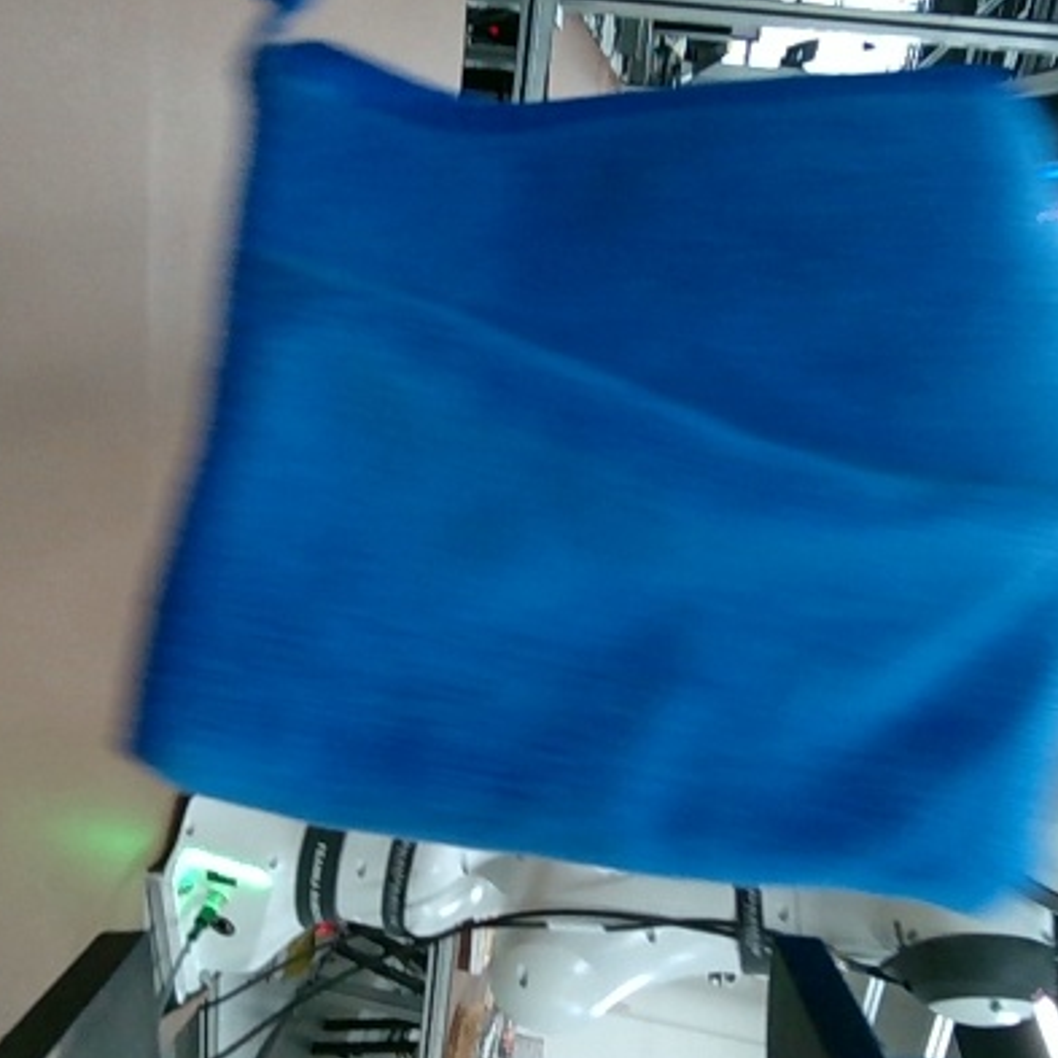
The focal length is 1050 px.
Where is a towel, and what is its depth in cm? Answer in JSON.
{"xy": [628, 459], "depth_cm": 15.8}
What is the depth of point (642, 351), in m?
0.160
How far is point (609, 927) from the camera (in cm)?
79.0
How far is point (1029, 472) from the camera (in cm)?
15.5
